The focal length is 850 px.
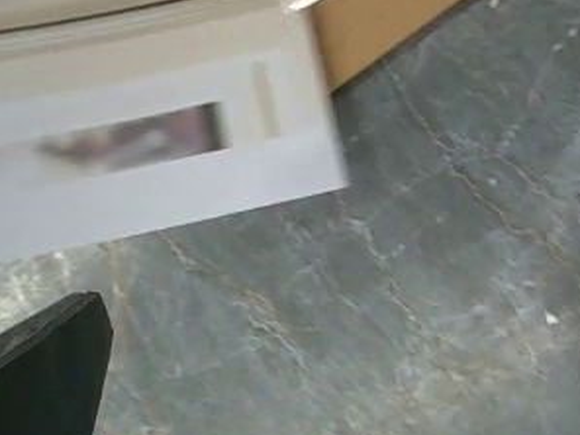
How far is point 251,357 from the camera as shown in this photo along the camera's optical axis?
0.250 m

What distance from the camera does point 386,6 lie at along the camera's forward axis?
21.2 cm

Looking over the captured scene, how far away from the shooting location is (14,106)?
0.210 meters

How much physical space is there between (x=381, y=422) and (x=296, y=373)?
2.8cm

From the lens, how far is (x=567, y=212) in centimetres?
20.1

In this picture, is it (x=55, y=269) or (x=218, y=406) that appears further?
(x=55, y=269)

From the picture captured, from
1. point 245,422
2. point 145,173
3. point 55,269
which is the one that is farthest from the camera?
point 55,269

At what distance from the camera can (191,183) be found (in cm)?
21.3

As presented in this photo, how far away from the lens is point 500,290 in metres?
0.211

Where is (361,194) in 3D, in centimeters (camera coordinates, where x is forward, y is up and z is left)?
(22.6, 0.6, -2.0)

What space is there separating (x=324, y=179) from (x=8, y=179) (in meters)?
0.077

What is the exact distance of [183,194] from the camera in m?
0.213

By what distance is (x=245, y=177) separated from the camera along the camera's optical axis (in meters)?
0.215

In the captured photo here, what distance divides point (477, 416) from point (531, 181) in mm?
64

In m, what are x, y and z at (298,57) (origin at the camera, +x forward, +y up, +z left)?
(0.220, 0.041, -0.003)

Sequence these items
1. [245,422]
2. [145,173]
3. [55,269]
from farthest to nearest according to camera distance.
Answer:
1. [55,269]
2. [245,422]
3. [145,173]

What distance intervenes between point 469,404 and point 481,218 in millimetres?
50

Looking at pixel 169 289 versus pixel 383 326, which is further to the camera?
pixel 169 289

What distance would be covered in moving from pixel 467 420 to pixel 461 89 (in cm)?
8.6

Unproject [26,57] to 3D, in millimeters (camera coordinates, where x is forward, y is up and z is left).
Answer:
(213, 39, 64)

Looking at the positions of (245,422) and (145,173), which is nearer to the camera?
(145,173)

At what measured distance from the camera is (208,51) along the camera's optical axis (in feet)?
0.716

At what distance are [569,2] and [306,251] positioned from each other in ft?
0.312
